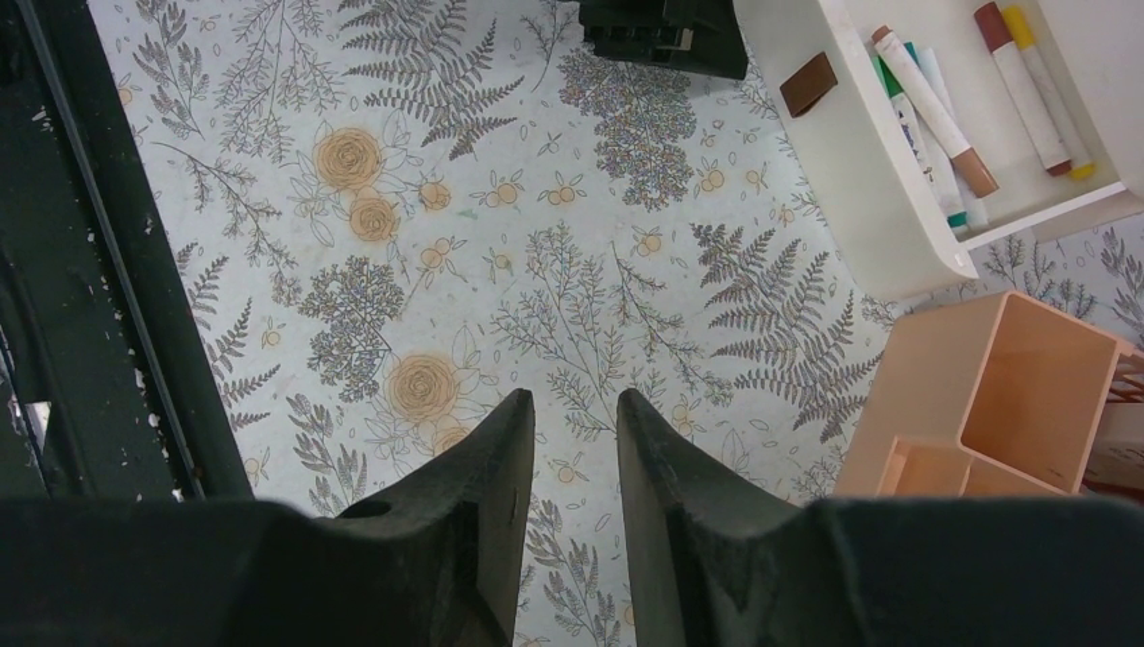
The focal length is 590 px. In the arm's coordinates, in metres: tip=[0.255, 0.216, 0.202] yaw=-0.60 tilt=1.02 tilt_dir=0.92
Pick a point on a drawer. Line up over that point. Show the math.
Drawer: pixel (903, 252)
Where the gripper would land: (553, 410)
Error right in the picture ~ 0.192 m
Error up in the picture ~ 0.084 m
Picture right, in the arm's axes = (cos(yaw), sin(yaw)) = (cos(-0.60), sin(-0.60)) = (0.825, -0.565)
Picture up, in the arm's axes = (-sin(yaw), cos(yaw)) = (0.565, 0.825)
Move = error right * picture right + error up * picture up = 0.192 * (0.825, -0.565) + 0.084 * (0.565, 0.825) = (0.206, -0.039) m
Goal = tip + move = (0.255, 0.216) + (0.206, -0.039) = (0.461, 0.177) m
Distance to move = sqrt(0.206**2 + (-0.039)**2) = 0.210 m
Already lined up (within 0.02 m)? 0.210 >= 0.02, so no
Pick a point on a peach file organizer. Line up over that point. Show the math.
Peach file organizer: pixel (998, 378)
Where the gripper would land: (553, 410)
Error right in the picture ~ 0.262 m
Error up in the picture ~ 0.016 m
Picture right, in the arm's axes = (cos(yaw), sin(yaw)) = (cos(-0.60), sin(-0.60)) = (0.825, -0.565)
Picture up, in the arm's axes = (-sin(yaw), cos(yaw)) = (0.565, 0.825)
Move = error right * picture right + error up * picture up = 0.262 * (0.825, -0.565) + 0.016 * (0.565, 0.825) = (0.225, -0.135) m
Goal = tip + move = (0.255, 0.216) + (0.225, -0.135) = (0.480, 0.081) m
Distance to move = sqrt(0.225**2 + (-0.135)**2) = 0.262 m
Already lined up (within 0.02 m)? 0.262 >= 0.02, so no
